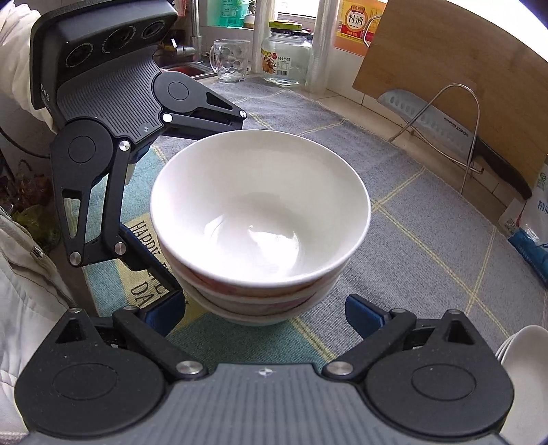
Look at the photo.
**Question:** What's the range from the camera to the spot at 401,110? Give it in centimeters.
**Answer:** 33.5 cm

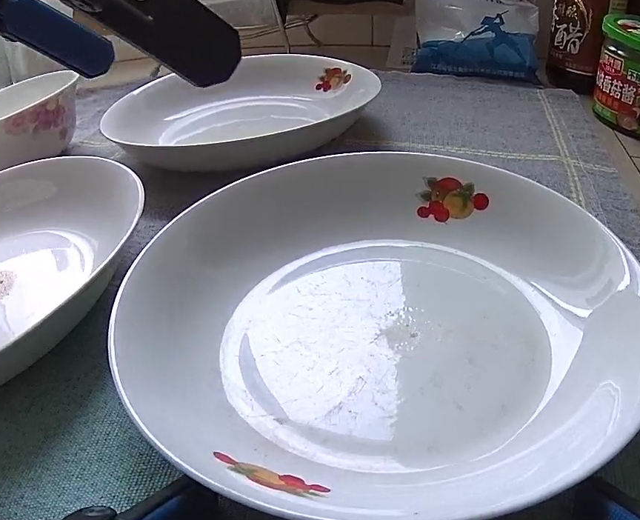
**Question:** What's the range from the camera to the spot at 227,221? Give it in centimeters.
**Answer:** 22.5 cm

